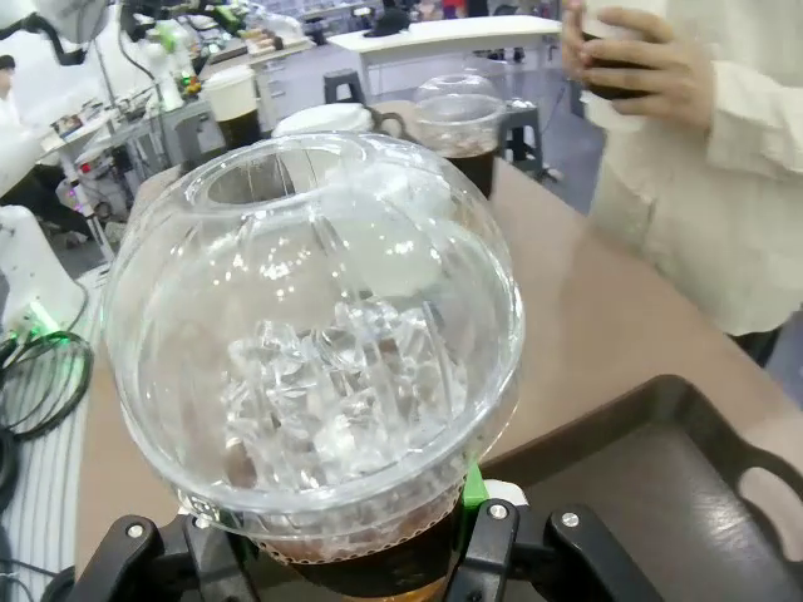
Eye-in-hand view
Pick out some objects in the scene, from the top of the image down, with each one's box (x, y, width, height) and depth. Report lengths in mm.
1. white table: [329, 15, 232, 82]; 1733 mm
2. black stool: [324, 69, 41, 35]; 3198 mm
3. black stool: [568, 82, 18, 37]; 3097 mm
4. white table: [79, 99, 132, 73]; 1964 mm
5. black stool: [497, 103, 49, 78]; 2296 mm
6. white table: [43, 112, 71, 150]; 1757 mm
7. black stool: [174, 117, 29, 46]; 2192 mm
8. white table: [0, 265, 109, 336]; 420 mm
9. brown serving tray: [251, 376, 552, 226]; 273 mm

